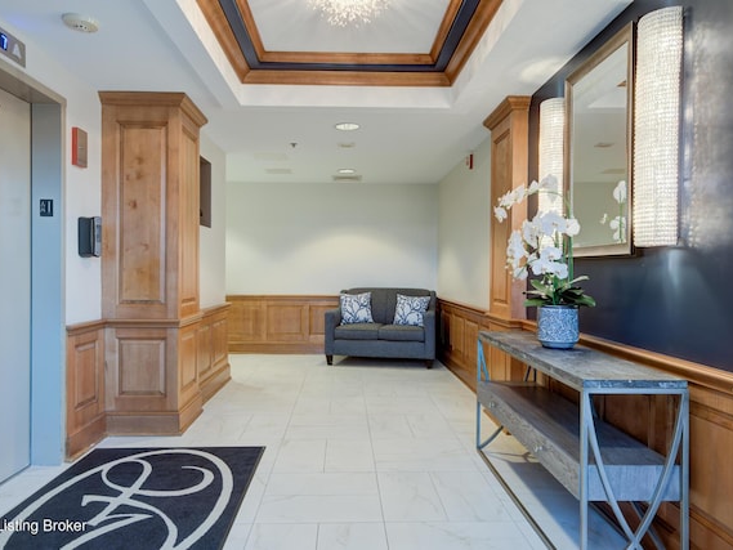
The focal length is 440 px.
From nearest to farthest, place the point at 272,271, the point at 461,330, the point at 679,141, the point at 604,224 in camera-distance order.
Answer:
the point at 679,141, the point at 604,224, the point at 461,330, the point at 272,271

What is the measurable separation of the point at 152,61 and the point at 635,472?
3182 mm

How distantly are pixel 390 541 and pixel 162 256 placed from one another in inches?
94.1

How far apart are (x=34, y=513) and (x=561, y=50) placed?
143 inches

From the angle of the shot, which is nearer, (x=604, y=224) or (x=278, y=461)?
(x=604, y=224)

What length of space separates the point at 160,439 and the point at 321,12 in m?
2.97

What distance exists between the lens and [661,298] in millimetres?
1797

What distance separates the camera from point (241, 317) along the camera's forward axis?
6.20 meters

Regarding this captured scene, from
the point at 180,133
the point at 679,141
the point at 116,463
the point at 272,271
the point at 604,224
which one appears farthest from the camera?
the point at 272,271

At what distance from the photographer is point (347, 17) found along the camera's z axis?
2602 mm

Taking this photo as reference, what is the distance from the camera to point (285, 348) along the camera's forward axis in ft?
20.2

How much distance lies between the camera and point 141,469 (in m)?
2.59

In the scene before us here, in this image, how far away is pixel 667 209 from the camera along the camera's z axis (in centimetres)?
174

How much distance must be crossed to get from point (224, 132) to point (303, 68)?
45.5 inches

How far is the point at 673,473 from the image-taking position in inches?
63.8

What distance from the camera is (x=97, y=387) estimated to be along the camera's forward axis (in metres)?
3.03

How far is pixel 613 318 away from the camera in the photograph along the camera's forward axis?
2.14m

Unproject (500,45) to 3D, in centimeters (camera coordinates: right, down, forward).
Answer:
(73, -124, 241)

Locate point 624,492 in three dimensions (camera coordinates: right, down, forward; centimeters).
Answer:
(94, 79, 163)

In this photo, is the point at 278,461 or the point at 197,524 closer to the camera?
the point at 197,524

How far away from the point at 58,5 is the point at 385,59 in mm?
1932

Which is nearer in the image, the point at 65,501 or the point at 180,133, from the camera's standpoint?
the point at 65,501

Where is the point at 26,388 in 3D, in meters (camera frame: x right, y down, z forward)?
(-2.02, 0.67, 2.58)
